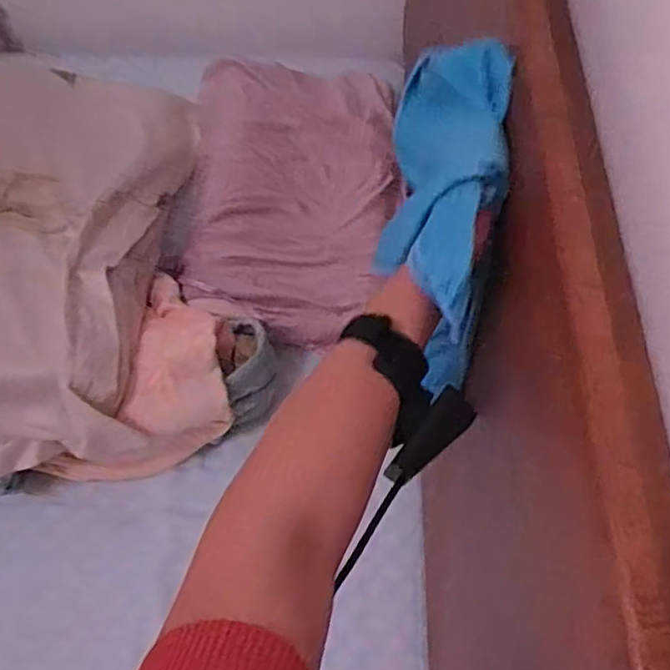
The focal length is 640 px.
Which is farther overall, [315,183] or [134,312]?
[315,183]

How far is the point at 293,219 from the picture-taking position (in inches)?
44.37

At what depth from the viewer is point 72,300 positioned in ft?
2.78

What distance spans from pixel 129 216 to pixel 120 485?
1.514 feet

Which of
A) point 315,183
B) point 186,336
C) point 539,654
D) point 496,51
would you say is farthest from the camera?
point 315,183

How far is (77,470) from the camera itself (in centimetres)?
86.9

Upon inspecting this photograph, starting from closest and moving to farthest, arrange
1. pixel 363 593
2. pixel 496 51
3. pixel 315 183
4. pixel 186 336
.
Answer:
pixel 496 51
pixel 363 593
pixel 186 336
pixel 315 183

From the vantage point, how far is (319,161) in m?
1.13

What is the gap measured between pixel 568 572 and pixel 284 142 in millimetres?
816

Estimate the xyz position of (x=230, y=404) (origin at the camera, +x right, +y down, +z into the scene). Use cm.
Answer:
(-13.7, 9.2, 85.1)

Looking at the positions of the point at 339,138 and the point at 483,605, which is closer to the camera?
the point at 483,605

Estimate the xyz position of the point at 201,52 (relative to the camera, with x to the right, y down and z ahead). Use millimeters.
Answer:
(-271, -578, 1359)

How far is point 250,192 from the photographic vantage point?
3.641 ft

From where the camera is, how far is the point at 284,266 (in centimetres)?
96.2

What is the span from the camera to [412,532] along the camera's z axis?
0.79 metres

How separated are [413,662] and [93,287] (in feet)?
2.07

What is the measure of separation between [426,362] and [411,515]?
17.15 inches

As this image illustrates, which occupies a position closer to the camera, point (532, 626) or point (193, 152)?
point (532, 626)

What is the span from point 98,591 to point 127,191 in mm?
675

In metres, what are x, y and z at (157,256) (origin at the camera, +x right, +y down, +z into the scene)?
(-0.277, -0.122, 1.031)

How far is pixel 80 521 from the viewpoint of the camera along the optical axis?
0.94m

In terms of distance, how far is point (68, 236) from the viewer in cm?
104.3

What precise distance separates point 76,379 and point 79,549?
1.036 ft
